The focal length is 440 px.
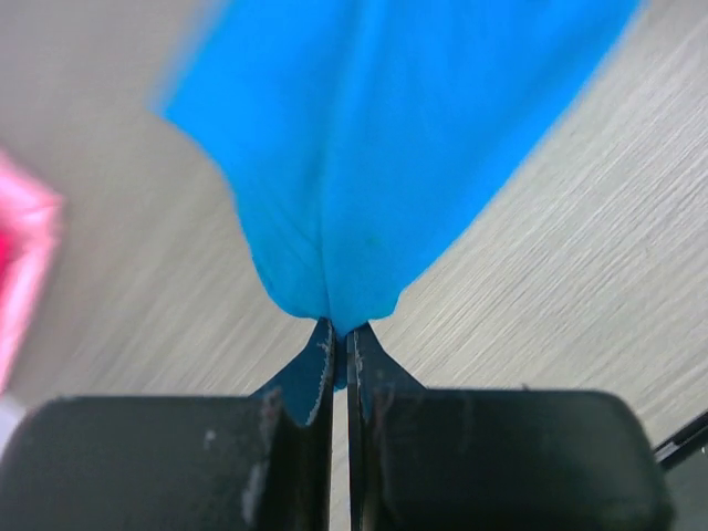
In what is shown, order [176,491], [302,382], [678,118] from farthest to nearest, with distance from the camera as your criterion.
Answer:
[678,118] → [302,382] → [176,491]

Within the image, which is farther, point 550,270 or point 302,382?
point 550,270

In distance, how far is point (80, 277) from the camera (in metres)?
0.402

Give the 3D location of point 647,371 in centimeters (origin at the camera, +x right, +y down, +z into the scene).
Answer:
(21.6, 7.6, 31.8)

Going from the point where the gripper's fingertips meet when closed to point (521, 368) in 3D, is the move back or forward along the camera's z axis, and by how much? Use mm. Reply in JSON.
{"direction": "forward", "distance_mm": 187}

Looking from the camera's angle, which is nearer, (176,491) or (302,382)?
(176,491)

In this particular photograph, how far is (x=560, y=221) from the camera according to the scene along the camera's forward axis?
1.007 feet

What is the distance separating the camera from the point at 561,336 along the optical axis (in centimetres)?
32.5

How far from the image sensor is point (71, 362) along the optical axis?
42.7cm

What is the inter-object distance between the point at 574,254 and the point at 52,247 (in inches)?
17.16

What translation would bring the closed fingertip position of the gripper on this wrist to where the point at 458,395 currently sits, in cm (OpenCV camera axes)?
(1.2, -0.8, -11.5)

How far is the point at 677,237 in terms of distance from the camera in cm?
29.4

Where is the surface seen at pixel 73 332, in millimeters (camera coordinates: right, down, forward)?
(-273, 63, 417)

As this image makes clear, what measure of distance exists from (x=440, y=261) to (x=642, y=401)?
18.4cm

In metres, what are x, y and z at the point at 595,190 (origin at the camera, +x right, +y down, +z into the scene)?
(0.166, -0.053, 0.298)

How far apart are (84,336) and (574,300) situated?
0.436 m

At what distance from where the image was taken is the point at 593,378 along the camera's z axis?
0.327 m

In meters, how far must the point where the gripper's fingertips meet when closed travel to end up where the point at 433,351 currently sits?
0.215

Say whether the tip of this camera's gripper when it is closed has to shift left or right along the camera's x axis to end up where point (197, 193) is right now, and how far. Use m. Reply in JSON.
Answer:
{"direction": "left", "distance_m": 0.127}

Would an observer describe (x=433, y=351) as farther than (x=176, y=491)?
Yes

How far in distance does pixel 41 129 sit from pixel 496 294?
1.340ft

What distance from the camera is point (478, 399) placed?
34 mm

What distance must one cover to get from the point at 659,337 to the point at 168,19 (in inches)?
17.23

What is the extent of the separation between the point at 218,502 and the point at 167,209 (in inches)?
14.79

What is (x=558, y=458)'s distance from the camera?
31 mm

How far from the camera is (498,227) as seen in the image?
0.316 meters

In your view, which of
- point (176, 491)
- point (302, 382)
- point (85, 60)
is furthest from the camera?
point (85, 60)
